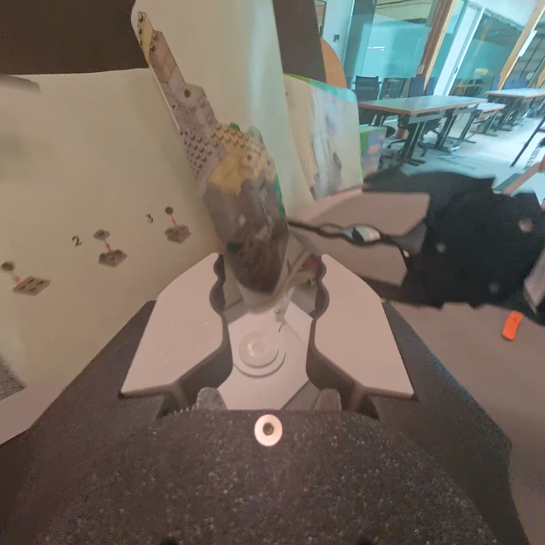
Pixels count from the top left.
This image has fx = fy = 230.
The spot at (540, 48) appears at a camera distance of 194.6 inches.
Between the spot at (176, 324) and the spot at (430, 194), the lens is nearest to the spot at (176, 324).
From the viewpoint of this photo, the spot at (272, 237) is 6.2 inches away.
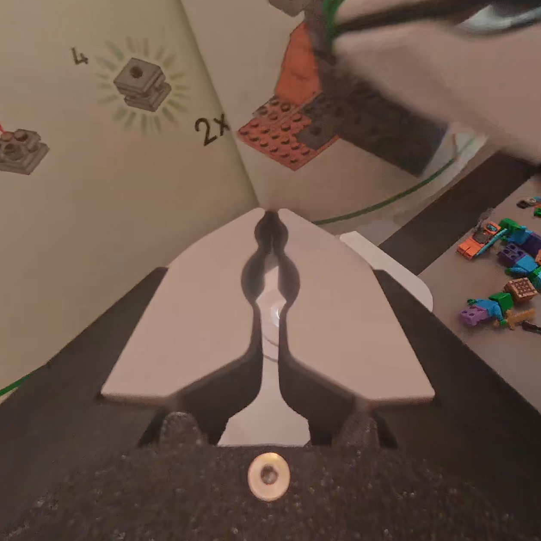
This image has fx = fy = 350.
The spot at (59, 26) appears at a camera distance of 3.7 inches.
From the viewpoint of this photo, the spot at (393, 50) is 2.8 inches away.
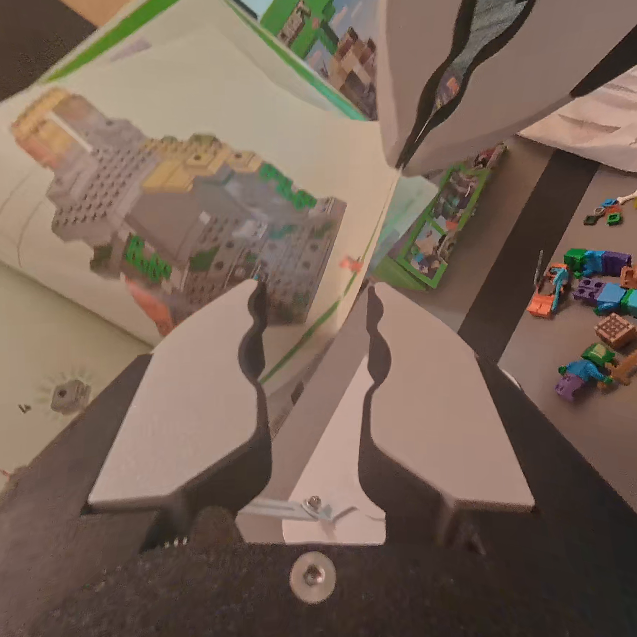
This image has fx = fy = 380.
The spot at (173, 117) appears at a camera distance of 7.5 inches.
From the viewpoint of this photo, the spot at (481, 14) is 77.9 inches away.
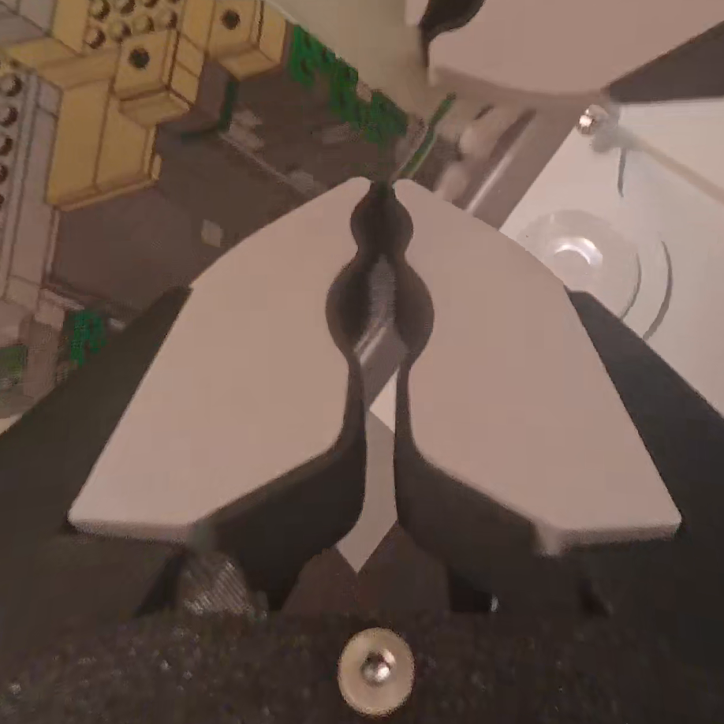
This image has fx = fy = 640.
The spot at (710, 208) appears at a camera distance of 10.4 inches.
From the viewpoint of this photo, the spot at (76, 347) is 5.0 inches away.
